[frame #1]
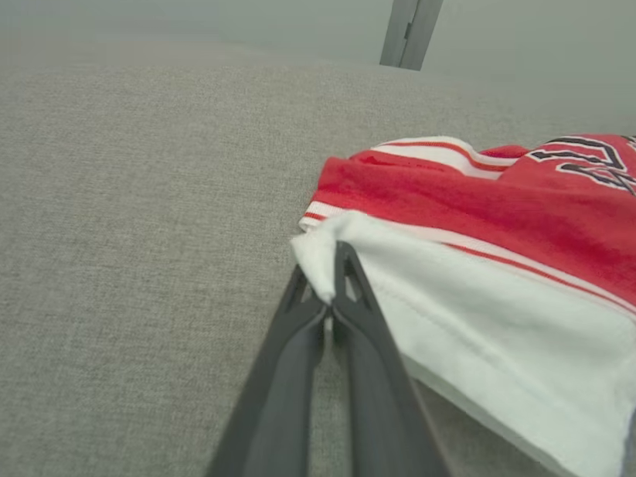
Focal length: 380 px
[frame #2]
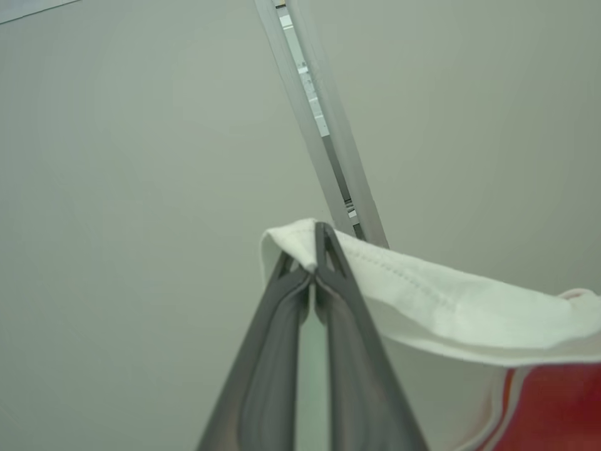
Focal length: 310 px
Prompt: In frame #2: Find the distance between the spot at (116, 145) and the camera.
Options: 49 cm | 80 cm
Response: 49 cm

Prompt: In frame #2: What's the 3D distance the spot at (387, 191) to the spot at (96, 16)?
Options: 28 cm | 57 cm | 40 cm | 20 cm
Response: 57 cm

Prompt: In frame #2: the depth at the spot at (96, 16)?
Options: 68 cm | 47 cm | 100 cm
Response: 47 cm

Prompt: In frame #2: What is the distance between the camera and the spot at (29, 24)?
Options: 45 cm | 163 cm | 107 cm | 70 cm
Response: 45 cm

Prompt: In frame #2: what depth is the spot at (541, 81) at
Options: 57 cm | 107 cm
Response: 57 cm

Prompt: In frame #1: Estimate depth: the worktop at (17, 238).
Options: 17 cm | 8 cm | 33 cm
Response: 17 cm

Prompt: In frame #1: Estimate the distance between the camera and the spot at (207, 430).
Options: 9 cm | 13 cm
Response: 13 cm

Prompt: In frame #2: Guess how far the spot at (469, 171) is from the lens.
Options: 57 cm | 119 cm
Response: 57 cm

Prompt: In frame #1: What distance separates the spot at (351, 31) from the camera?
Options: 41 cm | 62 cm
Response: 62 cm

